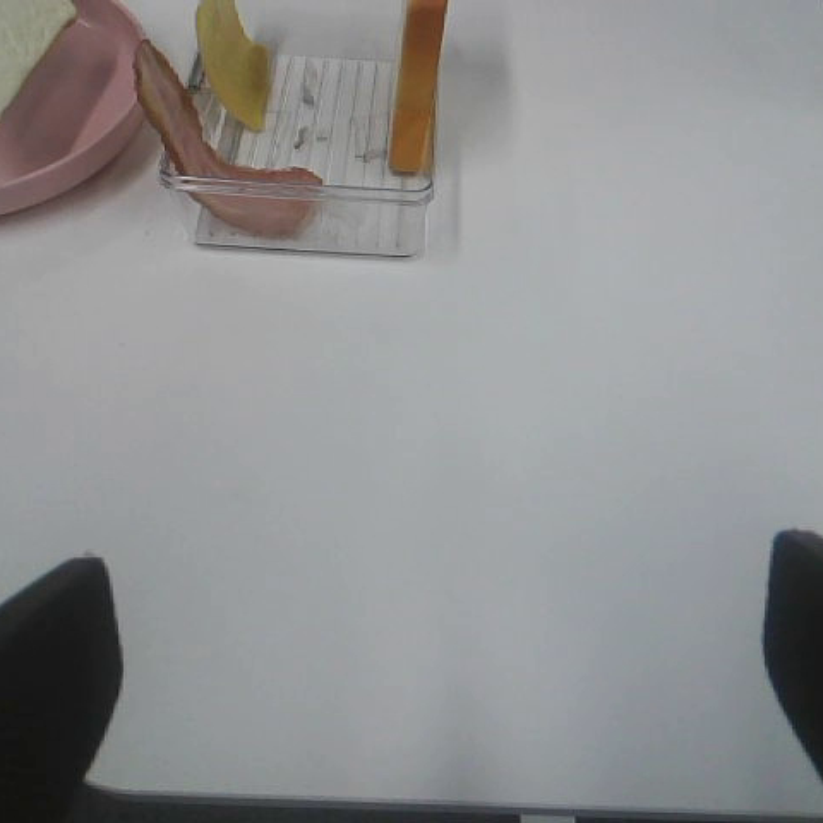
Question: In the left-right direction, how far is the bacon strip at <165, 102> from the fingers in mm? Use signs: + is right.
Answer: -119

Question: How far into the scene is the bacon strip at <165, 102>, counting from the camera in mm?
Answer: 410

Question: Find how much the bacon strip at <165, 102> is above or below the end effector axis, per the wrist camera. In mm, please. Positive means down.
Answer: -49

